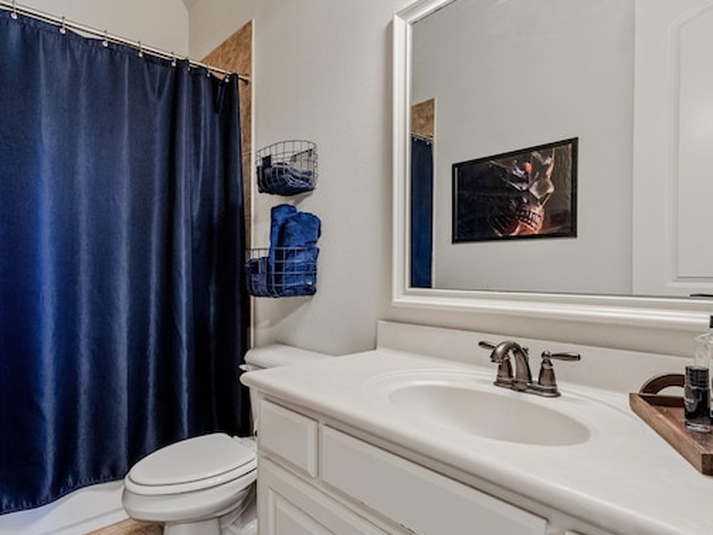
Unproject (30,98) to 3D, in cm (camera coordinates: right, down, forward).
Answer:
(-115, -60, 139)

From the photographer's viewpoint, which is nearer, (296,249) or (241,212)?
(296,249)

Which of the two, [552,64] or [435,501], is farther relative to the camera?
[552,64]

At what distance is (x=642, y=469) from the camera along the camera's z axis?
58cm

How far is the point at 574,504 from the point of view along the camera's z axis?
507mm

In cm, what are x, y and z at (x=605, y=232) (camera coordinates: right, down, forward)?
(55, -8, 99)

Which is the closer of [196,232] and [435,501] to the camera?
[435,501]

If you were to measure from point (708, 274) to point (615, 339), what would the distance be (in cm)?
20

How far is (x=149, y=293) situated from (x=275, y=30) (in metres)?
1.25

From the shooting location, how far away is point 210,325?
1.81m

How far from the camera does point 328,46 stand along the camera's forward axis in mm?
1574

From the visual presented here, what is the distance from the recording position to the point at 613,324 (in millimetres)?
951

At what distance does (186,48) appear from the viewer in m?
2.39

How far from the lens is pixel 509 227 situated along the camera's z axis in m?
1.16

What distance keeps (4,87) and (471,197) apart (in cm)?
160

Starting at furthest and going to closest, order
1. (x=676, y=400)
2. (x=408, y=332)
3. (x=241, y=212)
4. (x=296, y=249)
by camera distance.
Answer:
(x=241, y=212), (x=296, y=249), (x=408, y=332), (x=676, y=400)

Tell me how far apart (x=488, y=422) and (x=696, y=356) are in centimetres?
39

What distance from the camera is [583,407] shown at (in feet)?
2.74

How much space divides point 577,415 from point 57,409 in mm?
1631

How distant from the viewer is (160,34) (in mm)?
2254

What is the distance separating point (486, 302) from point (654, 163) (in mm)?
465

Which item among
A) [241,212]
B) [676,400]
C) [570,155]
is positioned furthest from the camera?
[241,212]

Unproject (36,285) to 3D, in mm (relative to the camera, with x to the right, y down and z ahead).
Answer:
(-1127, 64, 1367)
